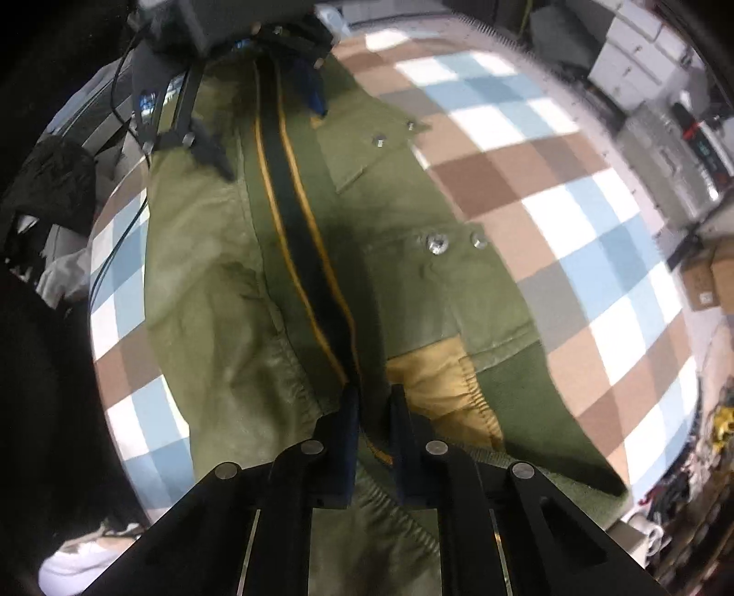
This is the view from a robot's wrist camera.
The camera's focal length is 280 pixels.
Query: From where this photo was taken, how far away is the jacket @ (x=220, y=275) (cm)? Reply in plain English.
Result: The jacket @ (x=220, y=275) is at a depth of 18 centimeters.
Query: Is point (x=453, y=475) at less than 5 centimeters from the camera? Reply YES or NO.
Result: NO
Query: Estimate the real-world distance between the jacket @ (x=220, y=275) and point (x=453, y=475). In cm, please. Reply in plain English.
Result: The straight-line distance between the jacket @ (x=220, y=275) and point (x=453, y=475) is 19 centimeters.
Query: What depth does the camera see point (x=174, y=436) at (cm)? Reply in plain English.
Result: The distance from the camera to point (x=174, y=436) is 18 centimeters.
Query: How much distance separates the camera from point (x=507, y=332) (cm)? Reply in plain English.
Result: The camera sees point (x=507, y=332) at a depth of 17 centimeters.
